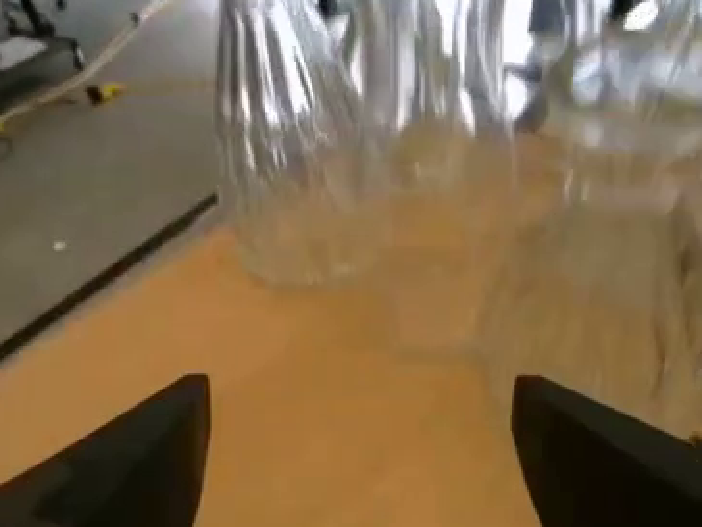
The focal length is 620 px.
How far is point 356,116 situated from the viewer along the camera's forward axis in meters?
0.233

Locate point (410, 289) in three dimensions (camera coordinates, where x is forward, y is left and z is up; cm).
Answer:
(23.5, -2.1, -1.0)

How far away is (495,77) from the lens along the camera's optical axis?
0.245 metres

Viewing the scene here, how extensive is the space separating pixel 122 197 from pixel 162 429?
207.0 cm

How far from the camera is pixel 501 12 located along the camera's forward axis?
0.232 m

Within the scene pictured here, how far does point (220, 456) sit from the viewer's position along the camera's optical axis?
19.1cm

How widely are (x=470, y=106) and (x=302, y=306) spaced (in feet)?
0.331

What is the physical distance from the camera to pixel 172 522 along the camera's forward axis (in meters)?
0.081

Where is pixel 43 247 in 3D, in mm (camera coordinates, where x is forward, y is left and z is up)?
(1851, 952, 51)

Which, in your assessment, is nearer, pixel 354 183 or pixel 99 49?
pixel 354 183

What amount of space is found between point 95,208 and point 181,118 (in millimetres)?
549

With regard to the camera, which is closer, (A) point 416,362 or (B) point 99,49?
(A) point 416,362

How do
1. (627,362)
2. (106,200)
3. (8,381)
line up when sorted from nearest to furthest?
(627,362) → (8,381) → (106,200)

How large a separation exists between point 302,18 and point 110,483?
176mm

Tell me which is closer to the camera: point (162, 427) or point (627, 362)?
point (162, 427)

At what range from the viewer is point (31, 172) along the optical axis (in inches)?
85.98

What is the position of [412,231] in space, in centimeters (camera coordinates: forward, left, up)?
(25.7, -2.4, 1.3)

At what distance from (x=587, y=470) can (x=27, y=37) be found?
3298 mm

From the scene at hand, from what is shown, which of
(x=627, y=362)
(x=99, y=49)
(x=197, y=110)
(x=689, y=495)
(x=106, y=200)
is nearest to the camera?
(x=689, y=495)

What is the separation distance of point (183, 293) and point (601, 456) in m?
0.197

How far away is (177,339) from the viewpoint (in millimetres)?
230

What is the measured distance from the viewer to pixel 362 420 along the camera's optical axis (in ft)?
0.643

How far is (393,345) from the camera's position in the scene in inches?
8.50
